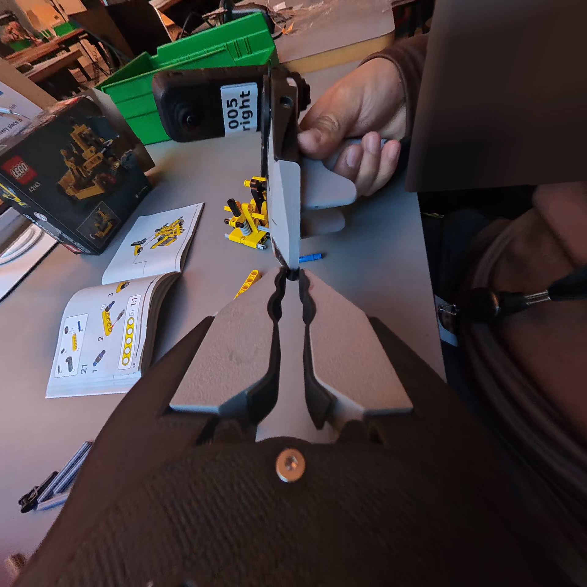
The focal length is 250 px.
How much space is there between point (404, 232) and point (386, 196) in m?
0.055

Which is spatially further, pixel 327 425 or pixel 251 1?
pixel 251 1

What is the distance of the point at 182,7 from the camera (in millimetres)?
2623

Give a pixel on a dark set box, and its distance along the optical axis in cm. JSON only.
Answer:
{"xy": [68, 178], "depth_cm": 28.0}

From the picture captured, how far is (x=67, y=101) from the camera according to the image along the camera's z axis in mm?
281

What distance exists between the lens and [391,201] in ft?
0.806

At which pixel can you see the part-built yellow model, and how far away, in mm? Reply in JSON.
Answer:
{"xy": [246, 222], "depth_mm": 247}

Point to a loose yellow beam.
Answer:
(249, 282)

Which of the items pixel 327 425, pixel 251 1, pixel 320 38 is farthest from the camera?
pixel 251 1

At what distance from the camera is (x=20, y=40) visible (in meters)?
3.926

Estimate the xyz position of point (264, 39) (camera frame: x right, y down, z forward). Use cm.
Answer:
(-5.6, -49.9, 48.4)

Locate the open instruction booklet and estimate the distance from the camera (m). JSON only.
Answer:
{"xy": [127, 304], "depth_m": 0.218}

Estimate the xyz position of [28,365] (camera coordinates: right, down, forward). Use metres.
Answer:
(-0.259, 0.070, 0.240)

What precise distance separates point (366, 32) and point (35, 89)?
567 millimetres

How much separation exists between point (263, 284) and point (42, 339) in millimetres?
288

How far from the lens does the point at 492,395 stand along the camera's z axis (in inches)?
8.75

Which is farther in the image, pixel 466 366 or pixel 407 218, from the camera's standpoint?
pixel 466 366

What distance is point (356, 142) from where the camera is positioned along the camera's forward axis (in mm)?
208

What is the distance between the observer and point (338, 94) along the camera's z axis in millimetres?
193

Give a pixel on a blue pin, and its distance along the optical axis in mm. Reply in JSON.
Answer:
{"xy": [309, 257], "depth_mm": 225}

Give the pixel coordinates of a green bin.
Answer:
(183, 60)

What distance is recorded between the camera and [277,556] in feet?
0.128

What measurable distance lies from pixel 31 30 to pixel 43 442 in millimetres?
7137
